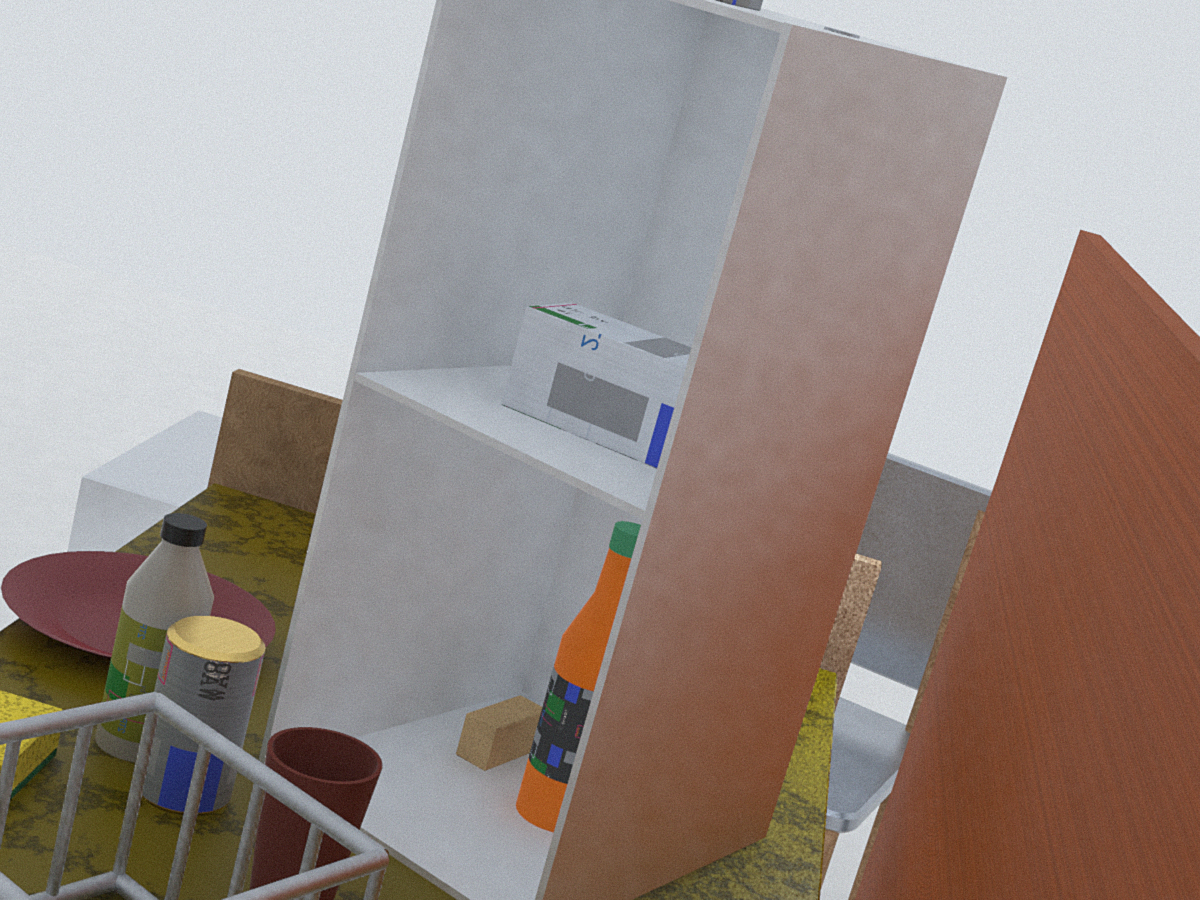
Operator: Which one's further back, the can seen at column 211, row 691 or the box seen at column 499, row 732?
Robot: The box
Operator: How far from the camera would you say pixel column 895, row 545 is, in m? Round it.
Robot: 2.8m
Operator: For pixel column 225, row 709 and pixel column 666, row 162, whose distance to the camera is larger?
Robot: Pixel column 666, row 162
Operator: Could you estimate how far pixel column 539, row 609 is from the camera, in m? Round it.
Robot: 1.5m
